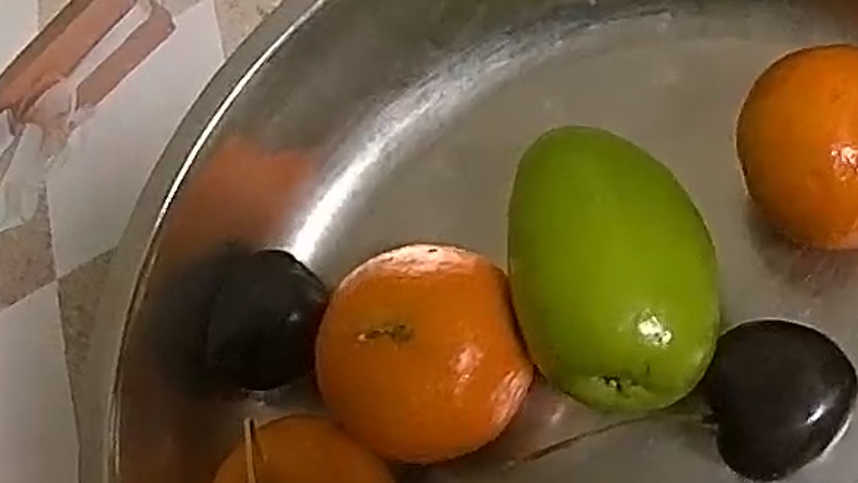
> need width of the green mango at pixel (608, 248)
About 35 millimetres
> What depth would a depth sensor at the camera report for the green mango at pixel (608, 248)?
About 144 millimetres
